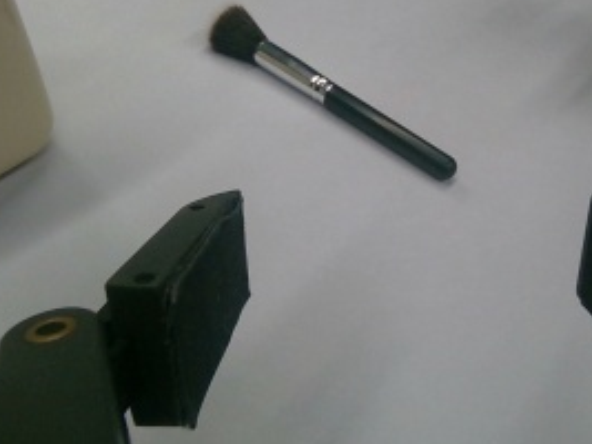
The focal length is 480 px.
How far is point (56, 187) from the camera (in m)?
0.190
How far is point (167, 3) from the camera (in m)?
0.281
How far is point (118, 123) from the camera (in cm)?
21.8
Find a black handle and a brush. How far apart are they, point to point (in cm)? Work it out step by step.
Black handle: at (429, 158), depth ≈ 23.2 cm
Brush: at (240, 41), depth ≈ 25.3 cm
Difference across the image ≈ 11.6 cm
Depth difference = 25.3 - 23.2 = 2.1 cm
Total distance = sqrt(difference across the image^2 + depth difference^2) = sqrt(11.6^2 + 2.1^2) = 11.8 cm
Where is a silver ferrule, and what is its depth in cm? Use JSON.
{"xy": [273, 56], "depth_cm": 25.2}
